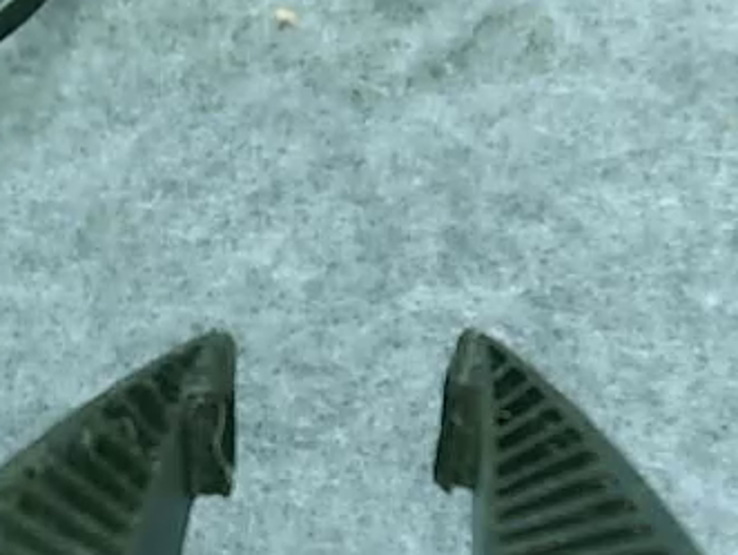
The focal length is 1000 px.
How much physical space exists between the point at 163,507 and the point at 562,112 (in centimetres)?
9.2

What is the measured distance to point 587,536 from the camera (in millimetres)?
97

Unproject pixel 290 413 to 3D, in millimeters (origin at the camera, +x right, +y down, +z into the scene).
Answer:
(-12, 21, 157)

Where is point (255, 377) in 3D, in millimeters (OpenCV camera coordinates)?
(-18, 15, 157)

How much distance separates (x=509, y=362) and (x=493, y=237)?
0.130ft

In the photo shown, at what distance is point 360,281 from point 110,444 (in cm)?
6.2

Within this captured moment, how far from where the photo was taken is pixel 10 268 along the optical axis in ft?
0.51

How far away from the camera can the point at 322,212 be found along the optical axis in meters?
0.16

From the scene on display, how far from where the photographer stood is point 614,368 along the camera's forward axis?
0.525 feet

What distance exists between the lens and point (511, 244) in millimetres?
160

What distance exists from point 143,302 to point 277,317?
0.02 meters

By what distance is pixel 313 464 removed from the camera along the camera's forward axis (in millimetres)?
157

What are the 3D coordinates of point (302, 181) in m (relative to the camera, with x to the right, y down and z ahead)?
(-0.011, -0.015, 0.159)

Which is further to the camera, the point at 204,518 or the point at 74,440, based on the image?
the point at 204,518

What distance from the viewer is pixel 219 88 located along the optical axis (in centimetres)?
15.9

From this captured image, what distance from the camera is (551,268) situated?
0.525 feet

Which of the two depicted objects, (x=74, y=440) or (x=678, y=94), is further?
(x=678, y=94)

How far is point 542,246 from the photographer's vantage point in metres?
0.16

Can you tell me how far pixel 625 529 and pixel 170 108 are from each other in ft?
0.32
